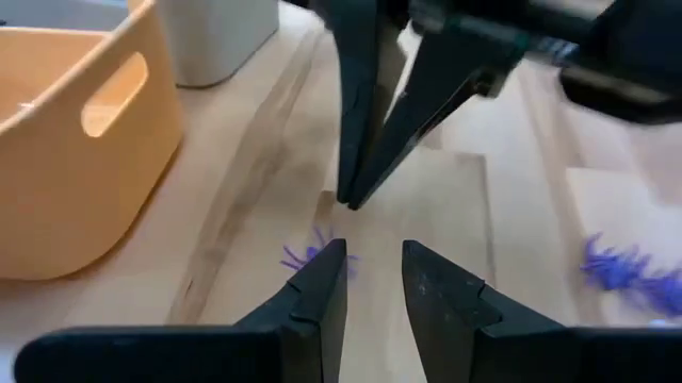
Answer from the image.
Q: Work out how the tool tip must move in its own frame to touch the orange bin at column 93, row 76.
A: That's 9.9 cm to the left, 5.4 cm up and 3.1 cm forward.
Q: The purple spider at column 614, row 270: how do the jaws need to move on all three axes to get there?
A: Move the gripper 11.0 cm to the right, 2.8 cm down and 3.5 cm forward.
